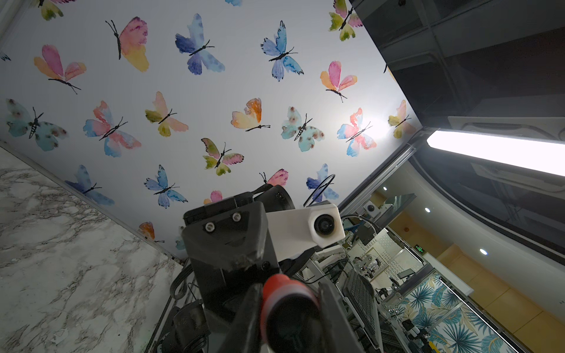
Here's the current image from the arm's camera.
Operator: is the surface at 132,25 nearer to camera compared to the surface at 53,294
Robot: no
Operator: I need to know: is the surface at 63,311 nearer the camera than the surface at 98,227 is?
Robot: yes
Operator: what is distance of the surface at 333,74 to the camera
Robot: roughly 63.0 cm
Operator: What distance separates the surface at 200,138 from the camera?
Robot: roughly 64.2 cm
